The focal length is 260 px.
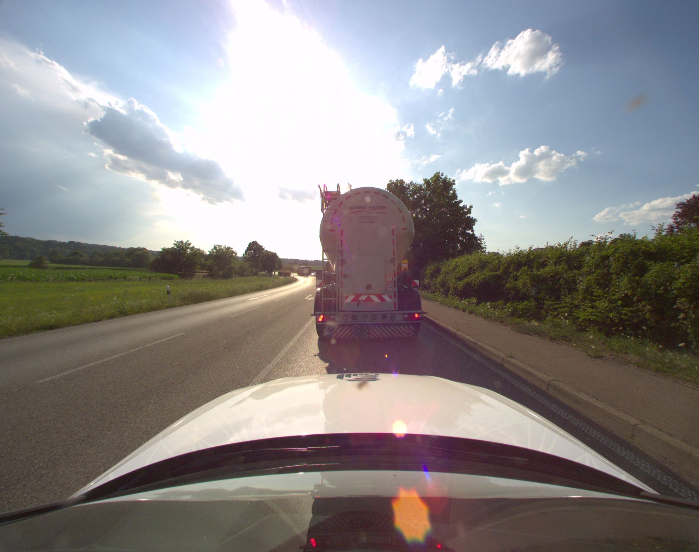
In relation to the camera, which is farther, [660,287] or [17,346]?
[17,346]

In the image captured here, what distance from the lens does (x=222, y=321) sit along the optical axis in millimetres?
8642

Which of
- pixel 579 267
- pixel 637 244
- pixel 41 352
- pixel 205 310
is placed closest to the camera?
pixel 41 352

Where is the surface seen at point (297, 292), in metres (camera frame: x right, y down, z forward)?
(-5.10, 1.64, 23.59)

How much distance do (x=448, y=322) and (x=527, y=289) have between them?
284 centimetres

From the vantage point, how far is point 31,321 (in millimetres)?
7655

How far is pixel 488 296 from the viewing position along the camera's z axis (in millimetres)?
10320

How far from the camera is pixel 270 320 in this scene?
9.00 metres

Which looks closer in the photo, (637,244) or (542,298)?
(637,244)

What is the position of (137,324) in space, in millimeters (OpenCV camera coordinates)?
(-6970, 1583, 8396)

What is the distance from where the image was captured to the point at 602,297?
18.5ft

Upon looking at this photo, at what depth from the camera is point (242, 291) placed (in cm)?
2218

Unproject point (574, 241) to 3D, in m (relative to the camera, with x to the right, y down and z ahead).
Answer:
(6.70, -0.99, 7.94)

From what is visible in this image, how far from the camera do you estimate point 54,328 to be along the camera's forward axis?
771cm

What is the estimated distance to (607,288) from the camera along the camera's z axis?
573 cm

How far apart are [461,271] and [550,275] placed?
6011 millimetres

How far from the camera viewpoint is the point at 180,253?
68.7m

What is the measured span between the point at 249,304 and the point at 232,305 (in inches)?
31.1

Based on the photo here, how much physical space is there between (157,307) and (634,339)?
16.0 meters

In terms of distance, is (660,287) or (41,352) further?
(41,352)

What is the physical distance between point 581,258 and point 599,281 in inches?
66.2

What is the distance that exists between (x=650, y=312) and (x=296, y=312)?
10.1 m

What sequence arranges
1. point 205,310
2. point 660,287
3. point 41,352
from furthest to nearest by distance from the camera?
point 205,310 > point 41,352 > point 660,287
